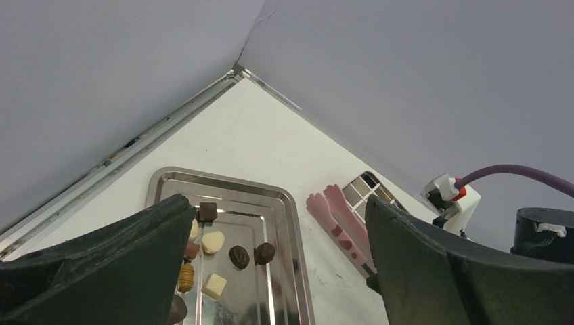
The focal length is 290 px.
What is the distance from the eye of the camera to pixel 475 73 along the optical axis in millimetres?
607

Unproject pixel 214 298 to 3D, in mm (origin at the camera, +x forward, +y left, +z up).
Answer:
(398, 97, -181)

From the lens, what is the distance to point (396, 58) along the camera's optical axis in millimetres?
646

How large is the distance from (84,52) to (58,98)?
5.8 cm

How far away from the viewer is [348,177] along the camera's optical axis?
0.713 meters

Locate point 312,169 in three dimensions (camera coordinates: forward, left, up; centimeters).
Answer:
(66.4, -6.1, -0.8)

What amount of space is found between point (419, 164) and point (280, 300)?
1.755 ft

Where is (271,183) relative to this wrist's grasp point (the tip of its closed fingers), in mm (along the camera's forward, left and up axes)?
(430, 22, -18)

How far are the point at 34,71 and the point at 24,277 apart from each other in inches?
11.63

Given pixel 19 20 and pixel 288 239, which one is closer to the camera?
pixel 19 20

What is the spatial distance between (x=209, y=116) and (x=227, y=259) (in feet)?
1.008

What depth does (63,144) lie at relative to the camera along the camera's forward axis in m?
0.367

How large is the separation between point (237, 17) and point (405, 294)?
0.633m

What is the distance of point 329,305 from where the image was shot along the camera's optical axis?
1.565 feet

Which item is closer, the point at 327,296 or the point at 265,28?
the point at 327,296

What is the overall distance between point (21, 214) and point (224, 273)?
27.6 cm

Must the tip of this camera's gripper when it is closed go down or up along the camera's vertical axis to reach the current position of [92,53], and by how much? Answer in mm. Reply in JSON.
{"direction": "up", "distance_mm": 138}

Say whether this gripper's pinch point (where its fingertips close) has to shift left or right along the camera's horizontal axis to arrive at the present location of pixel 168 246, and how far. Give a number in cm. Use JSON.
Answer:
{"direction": "left", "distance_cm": 4.3}

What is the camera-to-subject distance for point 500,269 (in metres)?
0.054

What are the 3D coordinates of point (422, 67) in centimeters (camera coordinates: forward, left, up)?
(63.7, -29.9, 21.6)

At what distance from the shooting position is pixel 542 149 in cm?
64.1

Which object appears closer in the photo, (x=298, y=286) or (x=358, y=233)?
(x=298, y=286)

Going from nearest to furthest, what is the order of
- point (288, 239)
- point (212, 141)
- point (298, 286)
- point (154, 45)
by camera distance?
point (154, 45) → point (298, 286) → point (288, 239) → point (212, 141)

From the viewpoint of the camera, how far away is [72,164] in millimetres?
412

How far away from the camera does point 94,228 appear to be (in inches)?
15.00

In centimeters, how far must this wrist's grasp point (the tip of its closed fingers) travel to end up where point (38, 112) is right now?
30.0

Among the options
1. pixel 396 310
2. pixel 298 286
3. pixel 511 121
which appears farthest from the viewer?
pixel 511 121
